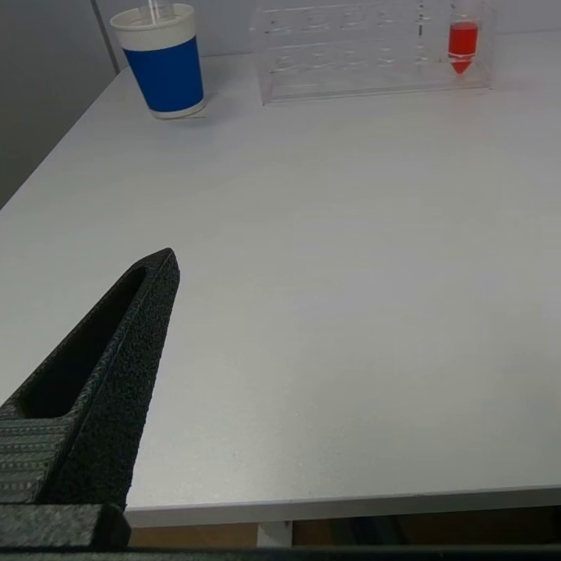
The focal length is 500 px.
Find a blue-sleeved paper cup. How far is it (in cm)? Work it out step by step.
Location: (158, 44)
Opposite edges: (130, 66), (199, 58)
Apparent span = √((199 − 130)² + (66 − 58)²) = 69 px
Actual span ≈ 6.6 cm
Depth = focal length × actual span ÷ apparent span = 500 × 6.6 ÷ 69 = 47.8 cm
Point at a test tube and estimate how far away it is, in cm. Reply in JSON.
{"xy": [466, 40], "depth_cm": 49.3}
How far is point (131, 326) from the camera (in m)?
0.093
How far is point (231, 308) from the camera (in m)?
0.303
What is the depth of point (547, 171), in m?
0.395
